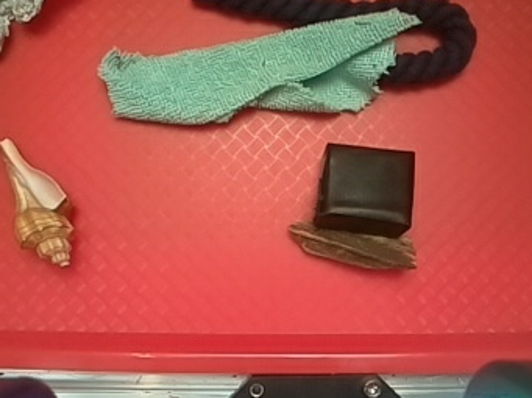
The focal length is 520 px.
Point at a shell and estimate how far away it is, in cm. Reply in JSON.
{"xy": [36, 208], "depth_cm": 29.6}
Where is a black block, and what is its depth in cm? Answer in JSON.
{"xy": [367, 189], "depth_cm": 27.8}
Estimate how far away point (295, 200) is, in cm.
31.3
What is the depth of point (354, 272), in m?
0.308
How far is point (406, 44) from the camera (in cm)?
31.6
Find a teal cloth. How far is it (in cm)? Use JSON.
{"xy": [256, 78], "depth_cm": 30.9}
